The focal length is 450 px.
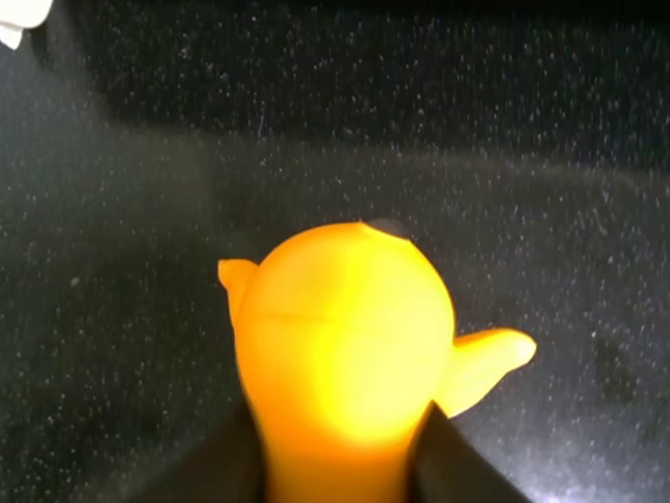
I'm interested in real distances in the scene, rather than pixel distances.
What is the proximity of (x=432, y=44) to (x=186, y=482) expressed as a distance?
24.4 centimetres

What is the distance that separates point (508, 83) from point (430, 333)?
200 millimetres

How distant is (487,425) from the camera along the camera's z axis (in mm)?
192

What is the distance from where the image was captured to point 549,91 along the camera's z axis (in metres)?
0.23

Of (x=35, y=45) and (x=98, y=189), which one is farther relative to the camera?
(x=35, y=45)

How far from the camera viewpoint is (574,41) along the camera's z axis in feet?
0.78

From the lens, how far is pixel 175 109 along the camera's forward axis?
0.807 ft

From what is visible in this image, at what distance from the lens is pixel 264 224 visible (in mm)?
224

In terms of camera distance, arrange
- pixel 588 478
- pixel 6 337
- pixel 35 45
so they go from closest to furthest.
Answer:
1. pixel 588 478
2. pixel 6 337
3. pixel 35 45

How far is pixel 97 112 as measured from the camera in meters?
0.25

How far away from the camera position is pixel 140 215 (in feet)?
0.75

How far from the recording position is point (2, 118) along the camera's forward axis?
25.3 cm

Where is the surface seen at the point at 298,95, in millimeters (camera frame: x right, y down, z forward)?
(-20, -84, 242)

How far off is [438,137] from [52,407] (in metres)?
0.23

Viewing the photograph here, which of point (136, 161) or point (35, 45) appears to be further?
point (35, 45)

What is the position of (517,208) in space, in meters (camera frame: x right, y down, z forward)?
(0.086, -0.020, 0.217)

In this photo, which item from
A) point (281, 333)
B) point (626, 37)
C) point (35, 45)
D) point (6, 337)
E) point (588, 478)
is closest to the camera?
point (281, 333)

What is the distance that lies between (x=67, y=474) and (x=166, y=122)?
0.18m

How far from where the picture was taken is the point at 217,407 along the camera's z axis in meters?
0.20

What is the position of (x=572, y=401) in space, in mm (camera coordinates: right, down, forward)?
(99, 63, 192)

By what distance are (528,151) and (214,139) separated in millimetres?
160

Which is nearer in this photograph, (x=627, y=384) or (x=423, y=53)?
(x=627, y=384)

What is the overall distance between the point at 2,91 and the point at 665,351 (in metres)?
0.37
